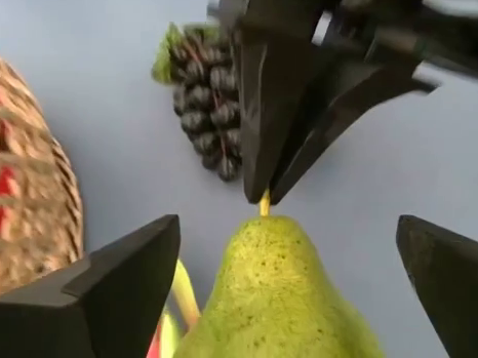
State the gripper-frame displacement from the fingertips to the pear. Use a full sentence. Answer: Seen from the gripper's frame, the fingertips reach the pear by moving 0.3 cm left, 2.2 cm down and 1.3 cm back.
